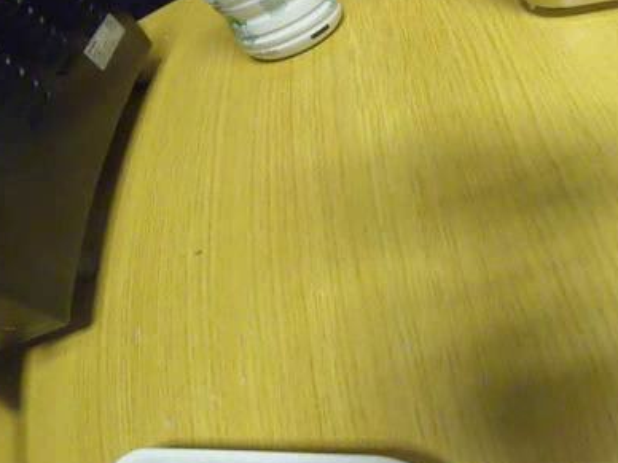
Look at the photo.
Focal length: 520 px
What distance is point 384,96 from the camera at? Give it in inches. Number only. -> 9.5
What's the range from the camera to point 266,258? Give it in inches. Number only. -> 8.7
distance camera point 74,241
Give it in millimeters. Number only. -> 259
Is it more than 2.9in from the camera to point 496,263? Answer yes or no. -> Yes.
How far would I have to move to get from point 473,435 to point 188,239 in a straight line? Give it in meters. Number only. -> 0.168
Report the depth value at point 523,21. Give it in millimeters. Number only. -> 234
